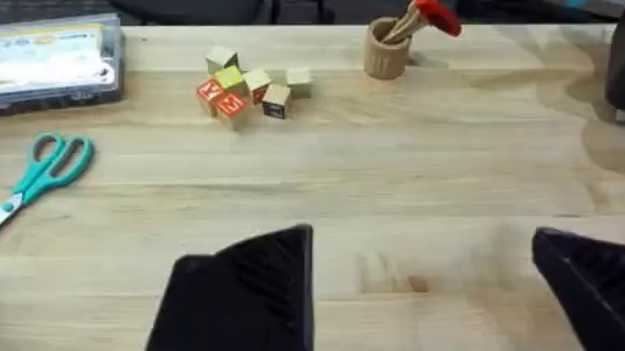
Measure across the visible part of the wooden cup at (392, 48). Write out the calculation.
Real size: about 5.7 cm
Opposite edges: (365, 45), (408, 51)
Size in the image = sqrt((408 - 365)^2 + (51 - 45)^2) = 43 px
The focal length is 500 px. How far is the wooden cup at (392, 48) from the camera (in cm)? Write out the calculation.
Distance from the camera = focal length * real size / size in the image = 500 * 5.7 / 43 = 66.3 cm
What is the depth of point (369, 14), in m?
1.869
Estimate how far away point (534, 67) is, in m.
0.691
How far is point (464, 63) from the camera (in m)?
0.696
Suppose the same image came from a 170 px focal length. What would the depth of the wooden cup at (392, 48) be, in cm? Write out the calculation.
Distance from the camera = focal length * real size / size in the image = 170 * 5.7 / 43 = 22.5 cm
